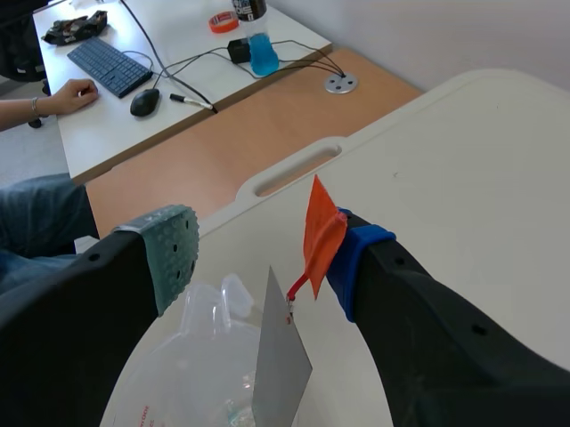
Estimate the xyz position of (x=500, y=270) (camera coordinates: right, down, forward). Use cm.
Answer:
(15.8, 4.5, 26.0)

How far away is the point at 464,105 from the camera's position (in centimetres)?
36.5

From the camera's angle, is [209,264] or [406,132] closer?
[209,264]

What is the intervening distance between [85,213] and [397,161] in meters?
1.028

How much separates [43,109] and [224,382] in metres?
0.975

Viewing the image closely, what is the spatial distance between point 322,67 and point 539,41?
411 mm

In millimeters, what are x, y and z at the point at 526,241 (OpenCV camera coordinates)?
(185, 23, 270)

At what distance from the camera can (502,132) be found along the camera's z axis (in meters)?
0.336

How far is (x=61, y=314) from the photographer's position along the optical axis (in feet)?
0.198

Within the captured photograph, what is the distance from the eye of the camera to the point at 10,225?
93.8 cm

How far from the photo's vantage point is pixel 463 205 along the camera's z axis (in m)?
0.299

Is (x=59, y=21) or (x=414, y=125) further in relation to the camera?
(x=59, y=21)

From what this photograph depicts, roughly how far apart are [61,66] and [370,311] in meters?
1.359

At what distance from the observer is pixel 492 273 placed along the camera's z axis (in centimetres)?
26.1

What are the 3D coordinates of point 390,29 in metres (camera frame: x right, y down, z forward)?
(0.205, -0.373, 0.707)

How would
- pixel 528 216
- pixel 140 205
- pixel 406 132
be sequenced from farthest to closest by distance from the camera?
pixel 140 205, pixel 406 132, pixel 528 216

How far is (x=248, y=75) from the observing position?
2.806ft

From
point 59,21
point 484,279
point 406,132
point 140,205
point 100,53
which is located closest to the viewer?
point 484,279

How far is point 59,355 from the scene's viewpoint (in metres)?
0.061

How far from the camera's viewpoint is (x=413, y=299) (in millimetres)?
62

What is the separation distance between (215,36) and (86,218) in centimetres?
67.4

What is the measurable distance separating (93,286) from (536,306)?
27.8 centimetres

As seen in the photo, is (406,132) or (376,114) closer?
(406,132)
